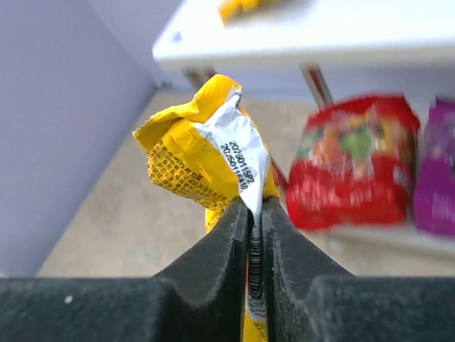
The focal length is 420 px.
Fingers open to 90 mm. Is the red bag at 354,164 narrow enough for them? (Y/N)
N
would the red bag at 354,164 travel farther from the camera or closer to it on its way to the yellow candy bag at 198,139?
Closer
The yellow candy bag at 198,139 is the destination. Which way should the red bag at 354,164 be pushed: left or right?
Left
